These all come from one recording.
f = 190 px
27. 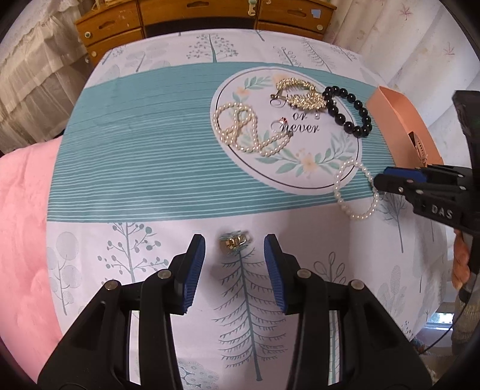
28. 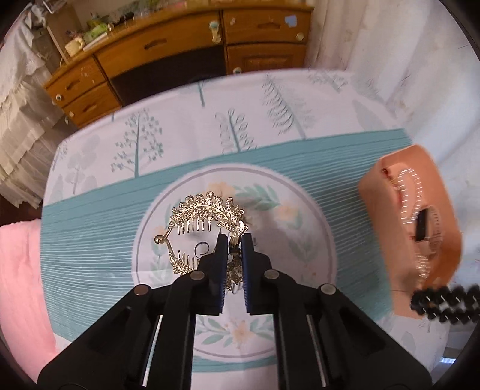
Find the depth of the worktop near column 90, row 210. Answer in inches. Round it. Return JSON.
{"answer_in": 7}
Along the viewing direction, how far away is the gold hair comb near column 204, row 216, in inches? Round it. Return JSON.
{"answer_in": 5}
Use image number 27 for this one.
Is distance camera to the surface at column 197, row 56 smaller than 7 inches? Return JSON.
{"answer": false}
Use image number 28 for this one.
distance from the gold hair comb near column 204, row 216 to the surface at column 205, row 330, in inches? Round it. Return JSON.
{"answer_in": 4}
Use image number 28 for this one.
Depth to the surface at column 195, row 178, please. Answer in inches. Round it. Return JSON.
{"answer_in": 8}
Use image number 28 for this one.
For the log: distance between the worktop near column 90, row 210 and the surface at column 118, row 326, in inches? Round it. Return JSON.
{"answer_in": 8}
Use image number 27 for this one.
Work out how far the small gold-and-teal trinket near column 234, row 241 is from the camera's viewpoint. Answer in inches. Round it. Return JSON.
{"answer_in": 6}
